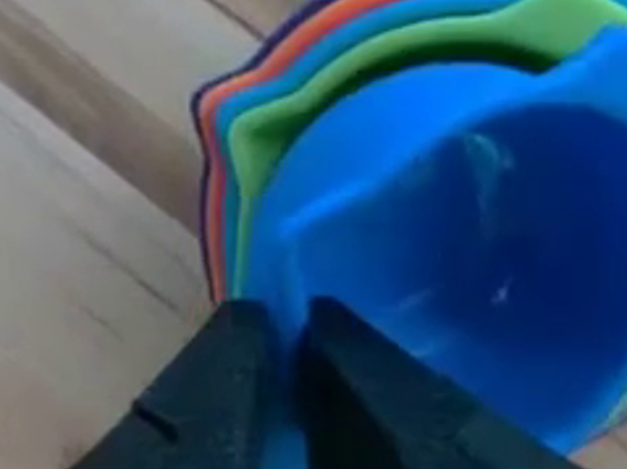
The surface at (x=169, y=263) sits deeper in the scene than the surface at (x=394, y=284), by 6.4 centimetres.
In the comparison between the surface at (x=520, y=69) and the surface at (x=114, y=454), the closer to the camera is the surface at (x=114, y=454).
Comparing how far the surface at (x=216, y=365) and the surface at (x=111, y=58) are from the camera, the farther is the surface at (x=111, y=58).
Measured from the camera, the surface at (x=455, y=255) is 14.1 centimetres away.
